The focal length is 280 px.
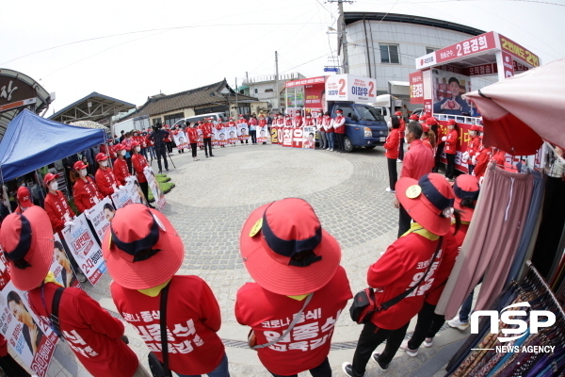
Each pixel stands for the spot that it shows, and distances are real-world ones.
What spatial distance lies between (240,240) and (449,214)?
1563 millimetres

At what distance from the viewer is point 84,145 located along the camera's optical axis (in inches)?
249

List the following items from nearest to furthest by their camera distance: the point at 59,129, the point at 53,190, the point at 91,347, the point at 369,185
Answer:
the point at 91,347 → the point at 53,190 → the point at 59,129 → the point at 369,185

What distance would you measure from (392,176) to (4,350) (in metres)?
7.15

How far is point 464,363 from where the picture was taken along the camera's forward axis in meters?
2.24

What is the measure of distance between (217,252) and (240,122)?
49.0 feet

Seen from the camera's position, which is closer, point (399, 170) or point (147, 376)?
point (147, 376)

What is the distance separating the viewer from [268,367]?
2037 millimetres

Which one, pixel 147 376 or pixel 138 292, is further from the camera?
pixel 147 376

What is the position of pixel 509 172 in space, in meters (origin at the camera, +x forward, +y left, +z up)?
(2.25, -1.80, 0.12)

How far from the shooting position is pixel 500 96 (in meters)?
1.67

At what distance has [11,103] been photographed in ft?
27.2

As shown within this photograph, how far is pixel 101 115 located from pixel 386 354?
14.9 m

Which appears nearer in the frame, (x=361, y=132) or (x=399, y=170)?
(x=399, y=170)

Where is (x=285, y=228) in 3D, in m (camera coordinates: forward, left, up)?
(1.46, -0.02, -0.21)

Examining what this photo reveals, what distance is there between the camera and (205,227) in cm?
619

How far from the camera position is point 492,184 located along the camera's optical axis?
236cm

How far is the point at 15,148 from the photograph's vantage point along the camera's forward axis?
5422mm

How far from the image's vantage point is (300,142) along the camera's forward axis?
15570mm

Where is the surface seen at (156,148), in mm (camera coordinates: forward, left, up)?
(12086, 5334, 1698)

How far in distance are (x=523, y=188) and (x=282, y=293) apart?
2093mm

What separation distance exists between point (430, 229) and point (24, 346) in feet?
12.4

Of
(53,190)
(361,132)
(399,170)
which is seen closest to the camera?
(53,190)
